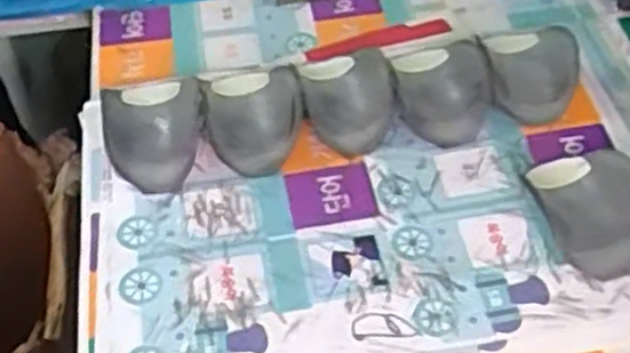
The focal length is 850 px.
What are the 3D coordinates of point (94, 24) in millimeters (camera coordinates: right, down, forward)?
(-280, -193, 1081)

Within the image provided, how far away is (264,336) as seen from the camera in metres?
0.765

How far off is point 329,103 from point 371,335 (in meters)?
0.307

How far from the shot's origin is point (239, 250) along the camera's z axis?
830mm

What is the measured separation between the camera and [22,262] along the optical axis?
146.7 centimetres

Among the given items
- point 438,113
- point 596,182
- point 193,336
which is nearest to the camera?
point 193,336

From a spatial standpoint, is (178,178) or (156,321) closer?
(156,321)

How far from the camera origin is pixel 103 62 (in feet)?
3.491

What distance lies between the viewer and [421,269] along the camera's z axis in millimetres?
819

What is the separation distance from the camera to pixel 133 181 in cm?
88.8

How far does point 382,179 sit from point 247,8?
34.0 centimetres

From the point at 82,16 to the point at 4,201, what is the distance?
16.97 inches

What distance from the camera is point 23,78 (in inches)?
77.06

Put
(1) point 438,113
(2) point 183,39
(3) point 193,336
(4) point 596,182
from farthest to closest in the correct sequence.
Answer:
1. (2) point 183,39
2. (1) point 438,113
3. (4) point 596,182
4. (3) point 193,336

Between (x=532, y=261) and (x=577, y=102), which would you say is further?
(x=577, y=102)

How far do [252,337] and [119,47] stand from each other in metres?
0.462

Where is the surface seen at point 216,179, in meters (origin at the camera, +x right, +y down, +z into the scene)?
(-0.104, 0.004, 0.896)

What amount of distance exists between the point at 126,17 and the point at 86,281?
42.7 centimetres

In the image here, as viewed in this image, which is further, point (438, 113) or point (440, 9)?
point (440, 9)

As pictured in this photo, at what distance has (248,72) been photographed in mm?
995

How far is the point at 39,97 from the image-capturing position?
1955 millimetres

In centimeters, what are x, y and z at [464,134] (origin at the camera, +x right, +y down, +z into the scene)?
(16.6, -4.7, 93.5)

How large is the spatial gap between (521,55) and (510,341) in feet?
1.276
